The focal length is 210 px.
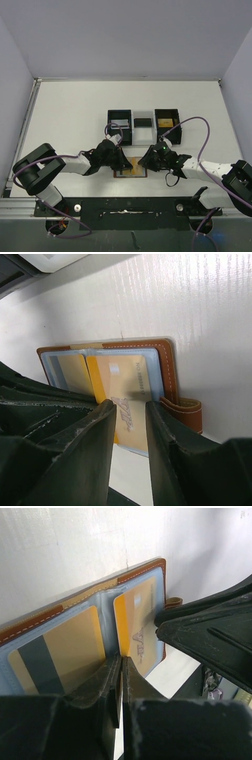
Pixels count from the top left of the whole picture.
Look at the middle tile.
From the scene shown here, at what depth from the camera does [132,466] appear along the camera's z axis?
0.21 m

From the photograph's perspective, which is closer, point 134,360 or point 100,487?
point 100,487

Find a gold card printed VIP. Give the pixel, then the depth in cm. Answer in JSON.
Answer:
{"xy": [125, 390], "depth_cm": 15.9}

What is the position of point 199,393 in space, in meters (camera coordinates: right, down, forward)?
(0.046, 0.009, 0.129)

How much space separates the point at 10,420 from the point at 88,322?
0.332ft

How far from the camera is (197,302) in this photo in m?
0.11

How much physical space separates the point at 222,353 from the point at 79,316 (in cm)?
11.9

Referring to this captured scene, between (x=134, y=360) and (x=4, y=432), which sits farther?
(x=4, y=432)

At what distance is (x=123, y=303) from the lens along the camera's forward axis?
141mm

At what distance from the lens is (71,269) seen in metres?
0.16

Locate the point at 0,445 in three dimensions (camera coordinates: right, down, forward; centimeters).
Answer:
(-2.0, 1.0, 3.3)

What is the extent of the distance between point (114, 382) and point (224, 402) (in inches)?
3.19

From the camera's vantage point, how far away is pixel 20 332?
10.32 inches

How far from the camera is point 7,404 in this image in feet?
0.54

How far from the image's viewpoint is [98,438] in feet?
0.28

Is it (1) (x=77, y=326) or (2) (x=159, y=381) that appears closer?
(2) (x=159, y=381)

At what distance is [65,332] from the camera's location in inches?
7.80
